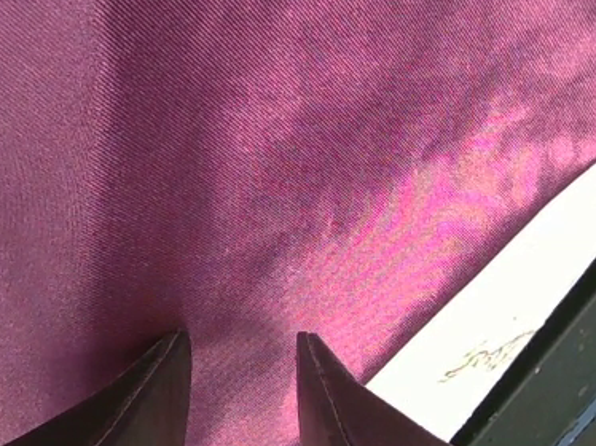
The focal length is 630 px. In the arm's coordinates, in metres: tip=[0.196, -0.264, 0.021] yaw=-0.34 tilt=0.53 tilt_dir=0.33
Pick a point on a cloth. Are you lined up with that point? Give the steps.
Cloth: at (72, 120)
Where the gripper would land: (231, 338)
Offset right in the picture ≈ -0.028 m
Offset up in the picture ≈ 0.059 m
Picture right, in the arm's axes = (cos(yaw), sin(yaw)) = (cos(-0.34), sin(-0.34)) = (0.943, -0.333)
Picture up, in the arm's axes = (-sin(yaw), cos(yaw)) = (0.333, 0.943)
Move = offset right × picture right + offset up × picture up = -0.028 × (0.943, -0.333) + 0.059 × (0.333, 0.943) = (-0.007, 0.065) m
Target = tip + move = (0.196, -0.264) + (-0.007, 0.065) = (0.189, -0.199) m
Length of the move = √((-0.007)² + 0.065²) = 0.065 m
Lined up (within 0.02 m)? 0.065 ≥ 0.02, so no
